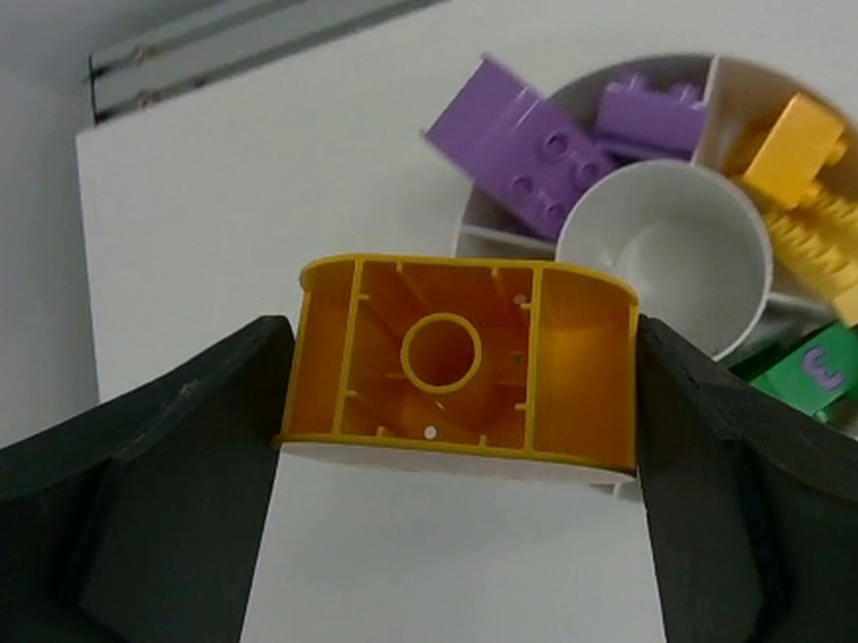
The orange brick @ <442, 379> is staying where it is; to get the green brick @ <807, 371> there, must it go farther from the camera or closer to it?
=> closer
With the orange brick @ <442, 379> as the reference, is the orange-yellow brick @ <793, 148> down or up on screen?
=> up
In this photo, would you say the green brick @ <807, 371> is down or up from the orange-yellow brick @ <793, 148>?
=> down
For a robot that picked up the orange-yellow brick @ <793, 148>, which way would it carry it to reach the orange brick @ <442, 379>, left or right in the frame?
=> left
To reach the orange brick @ <442, 379>, does the green brick @ <807, 371> need to go left or right, judging by the image?
=> left
